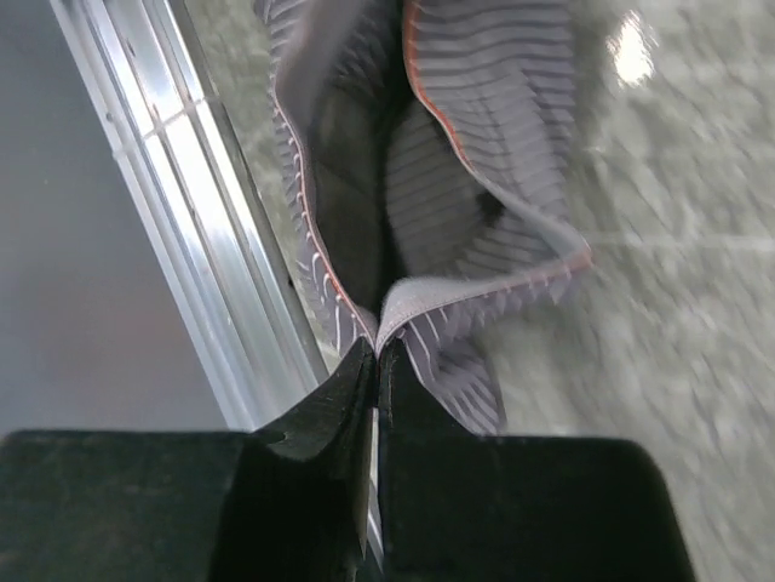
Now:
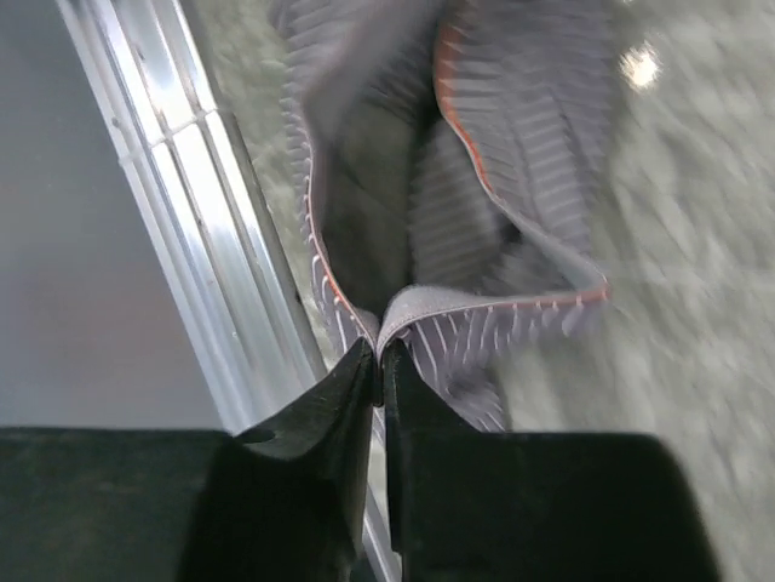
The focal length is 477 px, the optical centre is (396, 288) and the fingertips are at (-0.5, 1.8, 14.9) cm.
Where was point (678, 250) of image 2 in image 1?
[656, 217]
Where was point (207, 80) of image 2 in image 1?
[195, 70]
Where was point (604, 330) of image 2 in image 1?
[586, 295]
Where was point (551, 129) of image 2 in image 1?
[521, 100]
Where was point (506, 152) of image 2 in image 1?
[480, 126]
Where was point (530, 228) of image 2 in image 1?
[511, 200]
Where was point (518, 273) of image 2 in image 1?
[500, 243]
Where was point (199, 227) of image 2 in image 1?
[192, 217]
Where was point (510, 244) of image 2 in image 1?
[491, 217]
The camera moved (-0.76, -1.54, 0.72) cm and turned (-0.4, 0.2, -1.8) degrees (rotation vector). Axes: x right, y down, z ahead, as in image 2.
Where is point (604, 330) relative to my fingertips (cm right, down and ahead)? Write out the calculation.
Same point in image 1: (586, 295)
Lens distortion: small
With the camera's turn undone = (586, 295) rotated by (0.4, -0.2, 1.8) degrees = (584, 298)
Parallax in y = 298 - 330 = -32 px
Pixels from centre = 298 - 288 = 10 px
Depth = (focal length · move down - pixels from centre · move ahead) / parallax = (477 · (-1.54) - 10 · 0.72) / (-32) = (-734.58 - 7.2) / (-32) = -741.78 / (-32) = 23.2 cm
Right of the camera = (x - centre x) · depth / focal length = (604 - 396) · 23.2 / 477 = 10.1 cm
Down from the camera = (y - centre y) · depth / focal length = (330 - 288) · 23.2 / 477 = 2.0 cm
From the fingertips = (right, down, depth) - fingertips = (10.1, 2.0, 23.2) - (-0.5, 1.8, 14.9) = (10.6, 0.2, 8.3) cm
Between the fingers? no
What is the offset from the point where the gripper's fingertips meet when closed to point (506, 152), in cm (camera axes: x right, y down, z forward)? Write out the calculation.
Same point in image 1: (480, 126)
Lens distortion: small
With the camera's turn undone = (480, 126) rotated by (0.4, -0.2, 1.8) degrees = (484, 125)
Parallax in y = 125 - 152 = -27 px
Pixels from centre = 125 - 288 = -163 px
Depth = (focal length · move down - pixels from centre · move ahead) / parallax = (477 · (-1.54) - (-163) · 0.72) / (-27) = (-734.58 - (-117.36)) / (-27) = -617.22 / (-27) = 22.9 cm
Right of the camera = (x - centre x) · depth / focal length = (506 - 396) · 22.9 / 477 = 5.3 cm
Down from the camera = (y - centre y) · depth / focal length = (152 - 288) · 22.9 / 477 = -6.5 cm
From the fingertips = (right, down, depth) - fingertips = (5.3, -6.5, 22.9) - (-0.5, 1.8, 14.9) = (5.8, -8.3, 8.0) cm
Between the fingers? no
